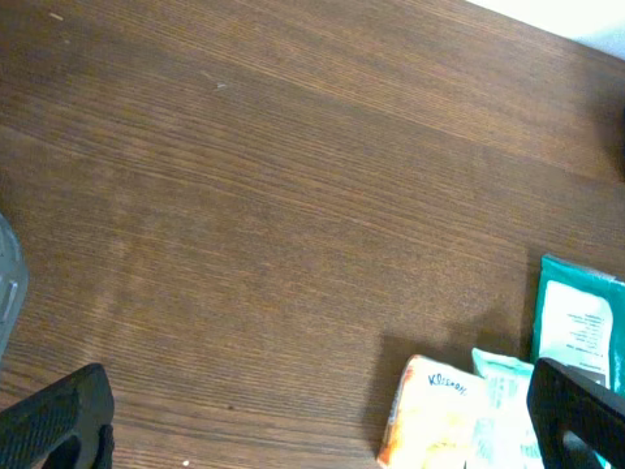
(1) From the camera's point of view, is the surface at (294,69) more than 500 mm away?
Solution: no
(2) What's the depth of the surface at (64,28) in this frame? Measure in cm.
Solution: 31.5 cm
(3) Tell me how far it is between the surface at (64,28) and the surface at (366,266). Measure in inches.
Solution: 11.3 in
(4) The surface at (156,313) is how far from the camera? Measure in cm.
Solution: 28.2 cm
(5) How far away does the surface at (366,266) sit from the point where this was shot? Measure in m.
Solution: 0.320 m
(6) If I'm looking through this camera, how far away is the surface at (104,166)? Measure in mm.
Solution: 297 mm
